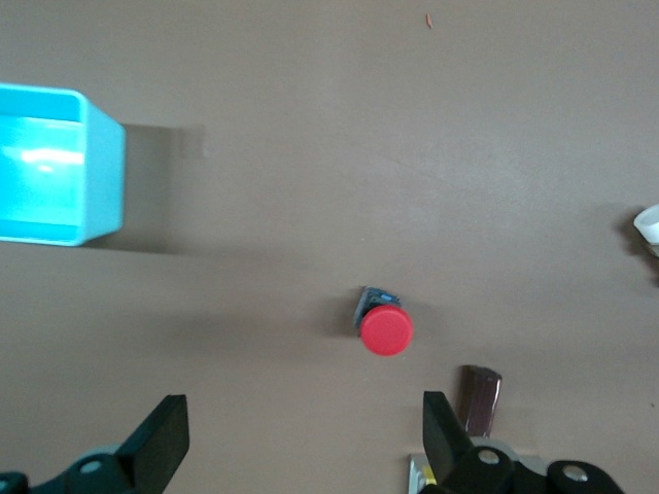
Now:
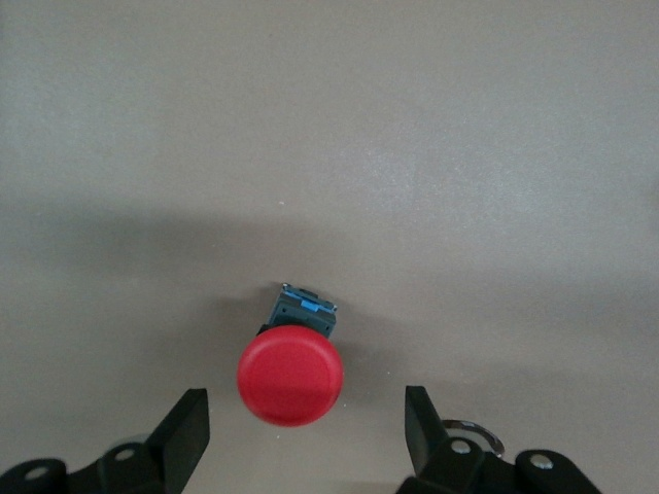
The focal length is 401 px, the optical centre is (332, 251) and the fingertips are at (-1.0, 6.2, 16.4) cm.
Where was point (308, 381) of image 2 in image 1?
[396, 333]
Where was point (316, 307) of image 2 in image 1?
[389, 298]
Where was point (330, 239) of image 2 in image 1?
[391, 258]
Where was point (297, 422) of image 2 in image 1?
[391, 354]
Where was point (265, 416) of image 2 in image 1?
[374, 351]
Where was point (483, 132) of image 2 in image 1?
[477, 191]
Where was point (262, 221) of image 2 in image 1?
[351, 251]
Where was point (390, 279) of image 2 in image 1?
[428, 279]
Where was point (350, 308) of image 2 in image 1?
[406, 298]
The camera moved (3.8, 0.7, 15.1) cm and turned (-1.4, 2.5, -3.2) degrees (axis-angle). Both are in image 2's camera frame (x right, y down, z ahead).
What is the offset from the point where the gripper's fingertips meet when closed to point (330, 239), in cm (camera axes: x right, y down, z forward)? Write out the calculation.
Same point in image 1: (391, 258)
Lens distortion: small
With the camera's turn undone = (391, 258) rotated by (1.4, -2.5, 3.2) degrees = (373, 251)
Shift in x = 373 − 330 = 43 px
Pixels from centre = 373 − 332 = 41 px
Depth = (focal length × move right − pixels from centre × move ahead) / shift = (401 × 3.8 − 41 × 15.1) / 43 = (1523.8 − 619.1) / 43 = 904.7 / 43 = 21.0 cm
Right of the camera = (x − centre x) × depth / focal length = (330 − 332) × 21.0 / 401 = -0.1 cm
Down from the camera = (y − centre y) × depth / focal length = (239 − 251) × 21.0 / 401 = -0.6 cm
From the fingertips = (right, down, depth) − fingertips = (-0.1, -0.6, 21.0) − (-1.0, 6.2, 16.4) = (0.9, -6.8, 4.6) cm
Between the fingers? no
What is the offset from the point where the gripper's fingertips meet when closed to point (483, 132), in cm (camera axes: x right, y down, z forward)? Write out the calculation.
Same point in image 1: (477, 191)
Lens distortion: small
With the camera's turn undone = (477, 191) rotated by (1.4, -2.5, 3.2) degrees = (461, 190)
Shift in y = 190 − 132 = 58 px
Pixels from centre = 190 − 251 = -61 px
Depth = (focal length × move down − pixels from centre × move ahead) / shift = (401 × 0.7 − (-61) × 15.1) / 58 = (280.7 − (-921.1)) / 58 = 1201.8 / 58 = 20.7 cm
Right of the camera = (x − centre x) × depth / focal length = (483 − 332) × 20.7 / 401 = 7.8 cm
Down from the camera = (y − centre y) × depth / focal length = (132 − 251) × 20.7 / 401 = -6.1 cm
From the fingertips = (right, down, depth) − fingertips = (7.8, -6.1, 20.7) − (-1.0, 6.2, 16.4) = (8.8, -12.3, 4.3) cm
Between the fingers? no
